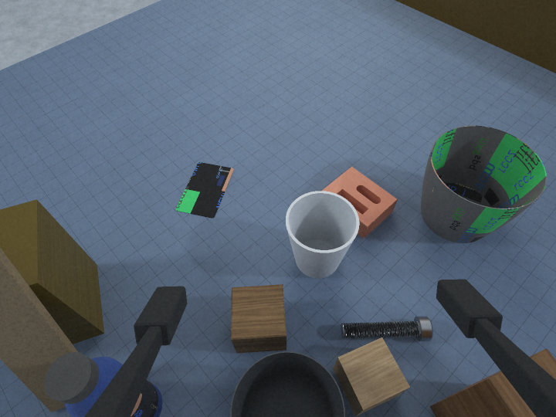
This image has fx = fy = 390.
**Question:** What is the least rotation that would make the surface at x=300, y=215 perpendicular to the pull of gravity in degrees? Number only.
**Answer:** 82

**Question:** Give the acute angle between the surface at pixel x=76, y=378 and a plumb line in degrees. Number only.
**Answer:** 90

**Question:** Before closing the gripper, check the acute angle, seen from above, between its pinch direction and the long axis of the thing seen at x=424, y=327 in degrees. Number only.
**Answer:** 0

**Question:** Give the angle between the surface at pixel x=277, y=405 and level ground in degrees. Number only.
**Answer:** 0

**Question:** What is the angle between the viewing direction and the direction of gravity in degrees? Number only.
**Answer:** 34

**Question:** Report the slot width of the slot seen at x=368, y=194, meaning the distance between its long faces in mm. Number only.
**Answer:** 12

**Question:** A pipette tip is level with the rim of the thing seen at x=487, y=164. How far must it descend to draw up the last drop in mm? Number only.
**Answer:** 88

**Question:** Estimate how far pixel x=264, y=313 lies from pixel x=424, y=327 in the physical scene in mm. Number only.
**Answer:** 162

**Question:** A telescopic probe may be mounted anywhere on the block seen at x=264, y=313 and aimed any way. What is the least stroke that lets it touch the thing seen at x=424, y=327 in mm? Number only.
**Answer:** 58

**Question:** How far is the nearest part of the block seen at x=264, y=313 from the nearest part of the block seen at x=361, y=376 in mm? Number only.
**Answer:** 50

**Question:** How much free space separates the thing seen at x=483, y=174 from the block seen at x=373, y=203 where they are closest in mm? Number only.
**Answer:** 29

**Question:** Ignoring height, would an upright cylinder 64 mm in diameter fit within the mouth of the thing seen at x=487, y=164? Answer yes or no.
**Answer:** Yes

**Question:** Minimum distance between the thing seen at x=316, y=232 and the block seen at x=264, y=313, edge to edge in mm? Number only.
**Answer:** 35

